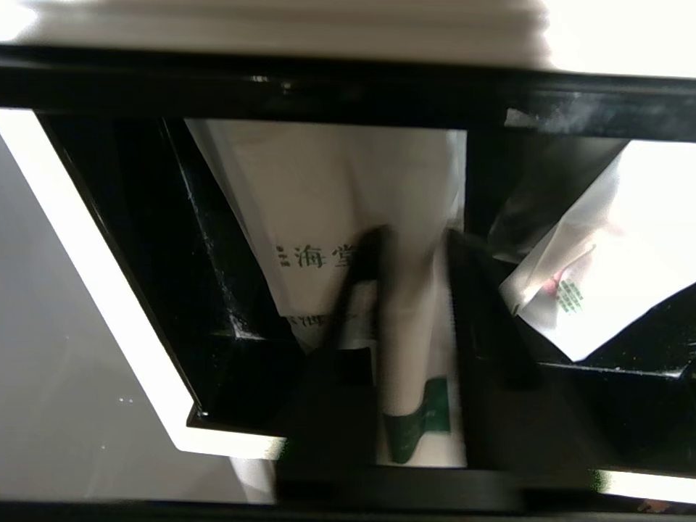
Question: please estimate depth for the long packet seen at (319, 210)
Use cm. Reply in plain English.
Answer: In this image, the depth of the long packet seen at (319, 210) is roughly 12.7 cm.

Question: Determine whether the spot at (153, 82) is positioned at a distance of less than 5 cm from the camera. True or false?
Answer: false

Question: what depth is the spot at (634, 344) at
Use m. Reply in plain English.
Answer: The spot at (634, 344) appears at a camera distance of 0.180 m.

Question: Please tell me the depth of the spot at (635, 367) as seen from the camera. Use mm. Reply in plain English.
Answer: The spot at (635, 367) has a depth from the camera of 190 mm.

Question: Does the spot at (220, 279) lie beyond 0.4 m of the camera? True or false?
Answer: false

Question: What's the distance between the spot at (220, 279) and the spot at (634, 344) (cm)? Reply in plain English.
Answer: The actual distance between the spot at (220, 279) and the spot at (634, 344) is close to 16.6 cm.

